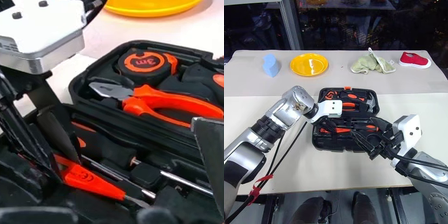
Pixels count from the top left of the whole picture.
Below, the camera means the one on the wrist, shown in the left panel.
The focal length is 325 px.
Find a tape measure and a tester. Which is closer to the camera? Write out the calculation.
Tape measure: pixel (145, 62), depth ≈ 34.1 cm
Tester: pixel (87, 179), depth ≈ 23.7 cm
Compare the depths: 23.7 < 34.1
Closer: tester
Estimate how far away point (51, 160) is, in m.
0.24
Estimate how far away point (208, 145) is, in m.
0.09
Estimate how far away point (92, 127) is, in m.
0.28
